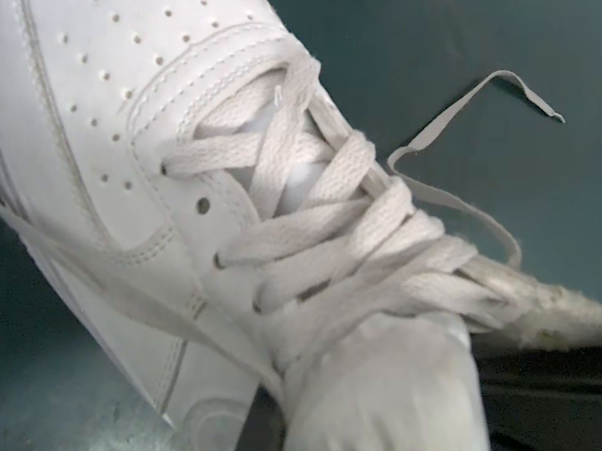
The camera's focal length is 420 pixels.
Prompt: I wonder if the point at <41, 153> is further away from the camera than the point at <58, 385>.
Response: No.

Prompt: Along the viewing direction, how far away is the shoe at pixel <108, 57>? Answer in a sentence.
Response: The z-distance from the camera to the shoe at pixel <108, 57> is 11 cm.

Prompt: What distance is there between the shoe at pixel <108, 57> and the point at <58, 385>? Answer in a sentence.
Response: The real-world distance between the shoe at pixel <108, 57> and the point at <58, 385> is approximately 10 cm.

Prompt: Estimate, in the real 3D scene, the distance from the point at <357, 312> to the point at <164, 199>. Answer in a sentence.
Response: The Euclidean distance from the point at <357, 312> to the point at <164, 199> measures 5 cm.

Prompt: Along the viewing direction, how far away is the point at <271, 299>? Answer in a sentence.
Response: Measured from the camera, the point at <271, 299> is 9 cm away.

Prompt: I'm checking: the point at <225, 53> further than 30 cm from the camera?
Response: No.

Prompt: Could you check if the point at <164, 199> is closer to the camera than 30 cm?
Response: Yes.

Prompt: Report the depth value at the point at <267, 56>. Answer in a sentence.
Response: From the lens, the point at <267, 56> is about 11 cm away.

